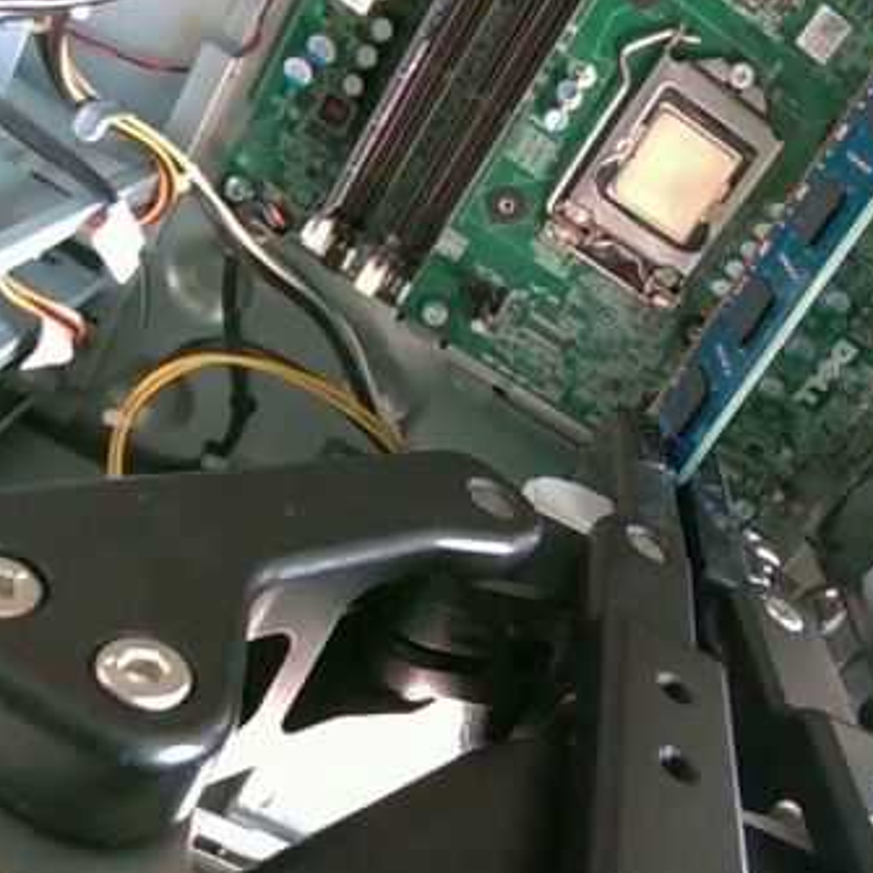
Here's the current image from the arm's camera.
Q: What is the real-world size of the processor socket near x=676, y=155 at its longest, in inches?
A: approximately 2.7 inches
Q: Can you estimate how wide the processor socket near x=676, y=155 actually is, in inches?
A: approximately 1.9 inches
